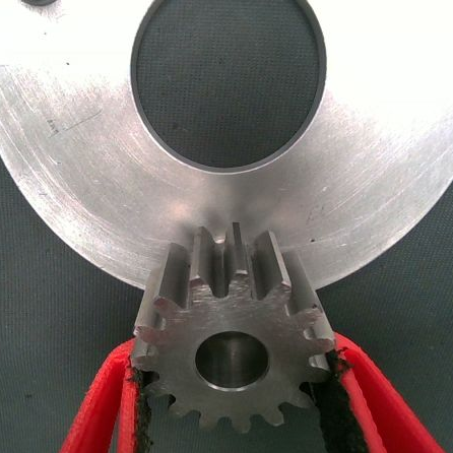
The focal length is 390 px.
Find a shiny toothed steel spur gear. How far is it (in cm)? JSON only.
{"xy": [263, 347], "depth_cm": 8.0}
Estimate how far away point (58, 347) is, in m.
0.137
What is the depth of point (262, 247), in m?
0.090
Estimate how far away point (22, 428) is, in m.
0.152
